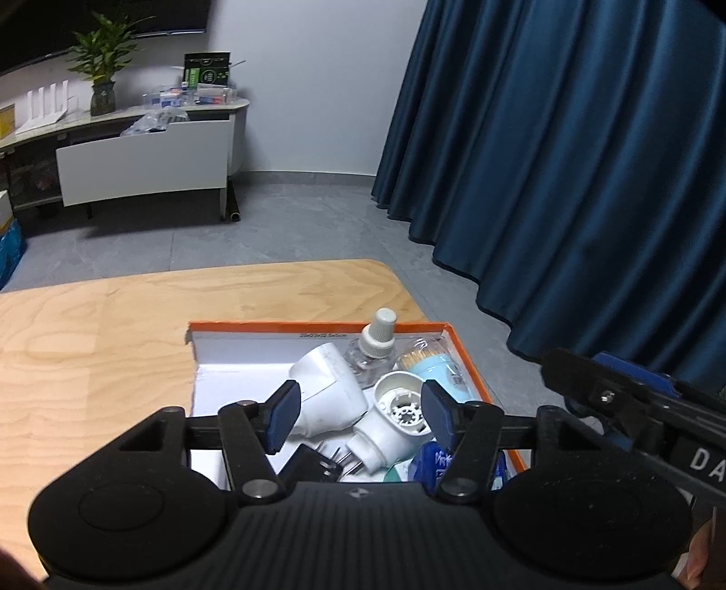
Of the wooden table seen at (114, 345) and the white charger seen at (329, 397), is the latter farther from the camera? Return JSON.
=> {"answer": false}
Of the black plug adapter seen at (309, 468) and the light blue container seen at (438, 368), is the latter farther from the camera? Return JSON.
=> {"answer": true}
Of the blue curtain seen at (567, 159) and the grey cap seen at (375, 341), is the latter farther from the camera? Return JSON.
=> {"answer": false}
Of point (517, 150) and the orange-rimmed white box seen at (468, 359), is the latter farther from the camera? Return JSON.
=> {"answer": false}
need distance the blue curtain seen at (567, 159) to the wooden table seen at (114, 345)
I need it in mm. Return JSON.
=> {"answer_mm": 1039}
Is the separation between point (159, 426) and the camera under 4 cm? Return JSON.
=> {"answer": false}
